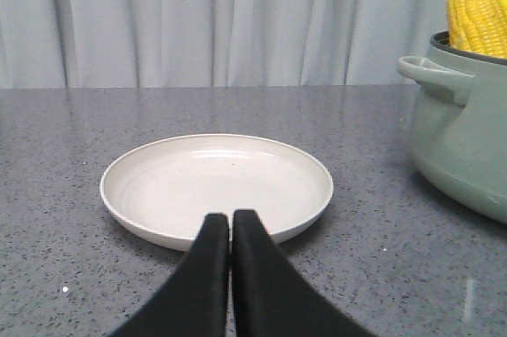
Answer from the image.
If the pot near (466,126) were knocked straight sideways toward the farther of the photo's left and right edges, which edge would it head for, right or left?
Left

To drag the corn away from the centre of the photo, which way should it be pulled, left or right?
Right

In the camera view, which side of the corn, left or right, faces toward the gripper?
Left

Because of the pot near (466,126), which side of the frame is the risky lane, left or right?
Right

